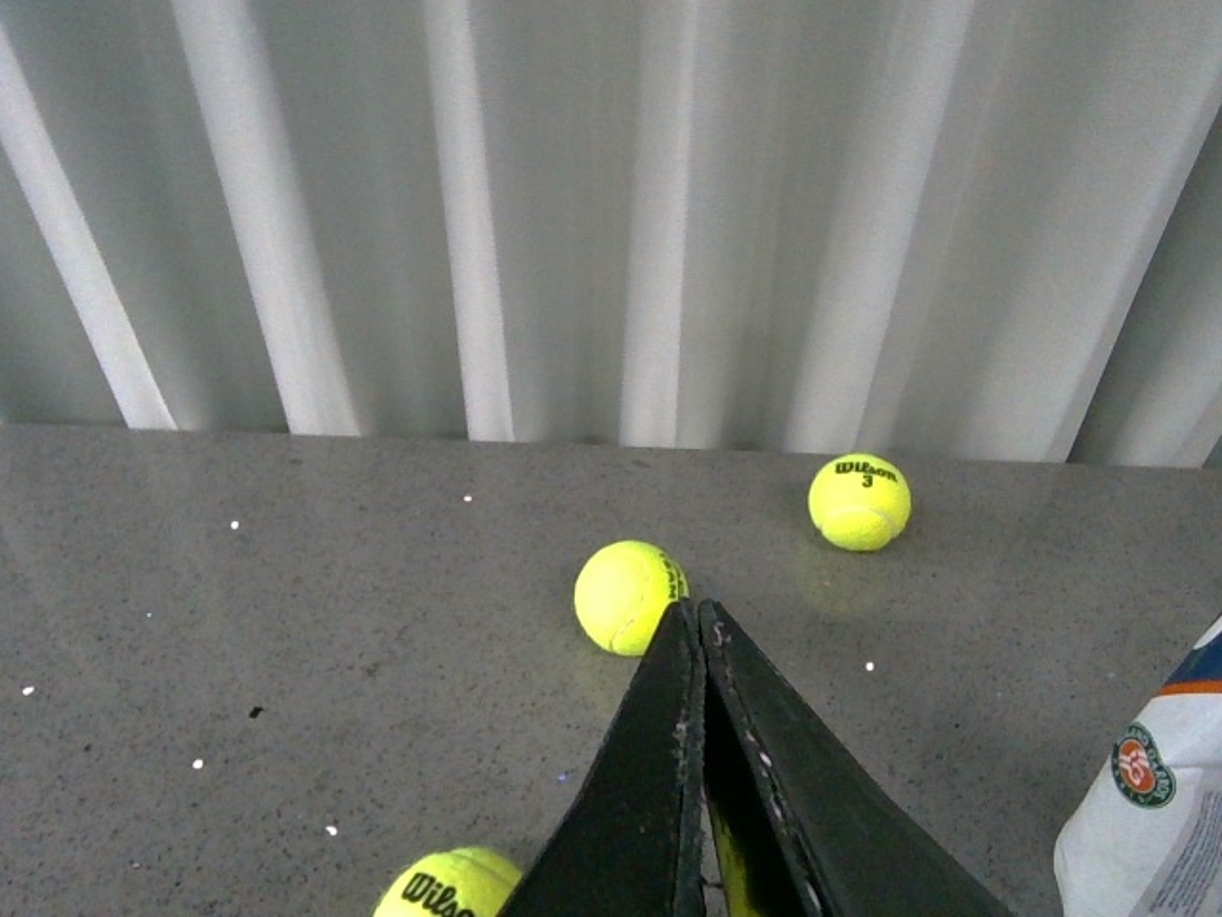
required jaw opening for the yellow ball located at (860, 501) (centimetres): 6.7
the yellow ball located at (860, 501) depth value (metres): 0.514
